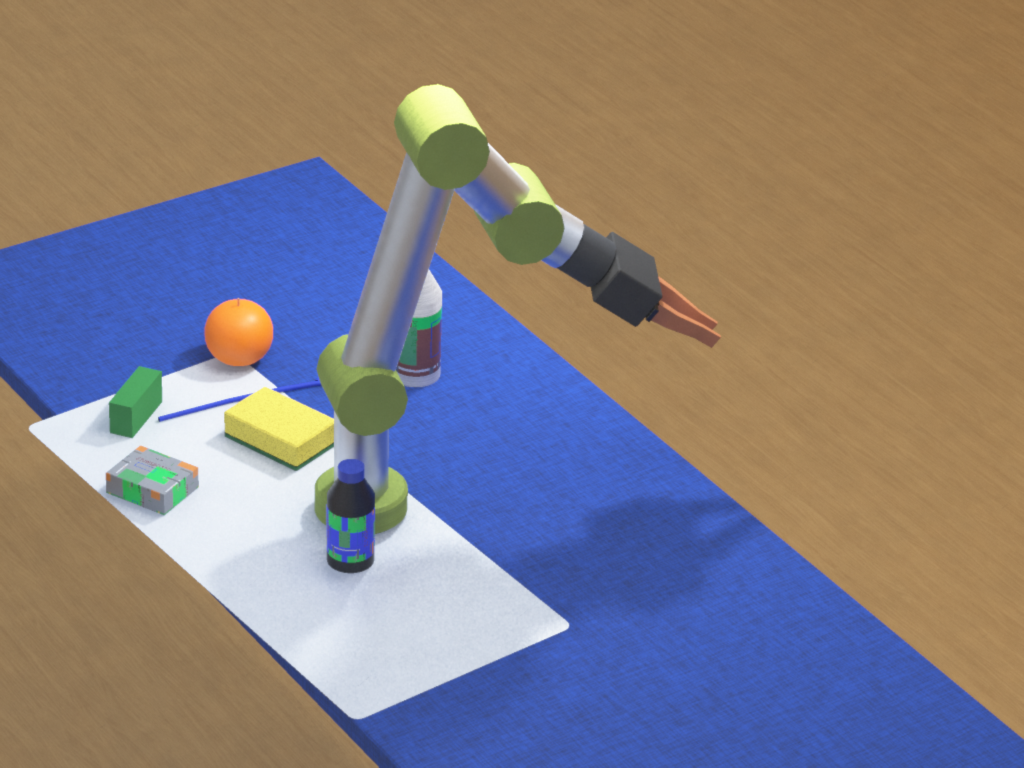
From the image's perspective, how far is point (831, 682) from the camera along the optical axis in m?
3.896

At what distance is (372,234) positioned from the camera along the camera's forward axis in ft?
15.293

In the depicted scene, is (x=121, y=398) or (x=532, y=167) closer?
(x=121, y=398)

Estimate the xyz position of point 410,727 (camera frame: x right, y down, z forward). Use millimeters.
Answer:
(-108, 364, 3808)

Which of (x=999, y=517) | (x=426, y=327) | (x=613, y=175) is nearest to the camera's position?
(x=426, y=327)

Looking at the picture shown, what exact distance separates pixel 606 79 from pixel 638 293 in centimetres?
279.9

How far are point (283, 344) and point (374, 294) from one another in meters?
0.489

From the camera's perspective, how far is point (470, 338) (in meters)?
4.457

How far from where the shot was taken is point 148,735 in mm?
5131

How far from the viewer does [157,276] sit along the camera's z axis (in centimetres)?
455.8

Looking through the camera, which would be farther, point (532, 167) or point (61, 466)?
point (532, 167)

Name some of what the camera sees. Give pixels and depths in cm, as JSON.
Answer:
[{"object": "bottle", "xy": [350, 519], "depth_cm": 399.5}, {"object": "sponge", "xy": [279, 428], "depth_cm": 421.1}]

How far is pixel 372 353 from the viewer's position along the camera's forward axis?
13.095ft

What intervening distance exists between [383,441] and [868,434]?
1.914m

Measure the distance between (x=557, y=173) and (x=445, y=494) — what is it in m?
2.410

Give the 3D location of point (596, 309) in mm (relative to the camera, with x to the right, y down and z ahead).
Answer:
(144, -127, 6134)

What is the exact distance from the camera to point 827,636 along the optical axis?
3.965 meters

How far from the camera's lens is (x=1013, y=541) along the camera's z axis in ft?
18.361
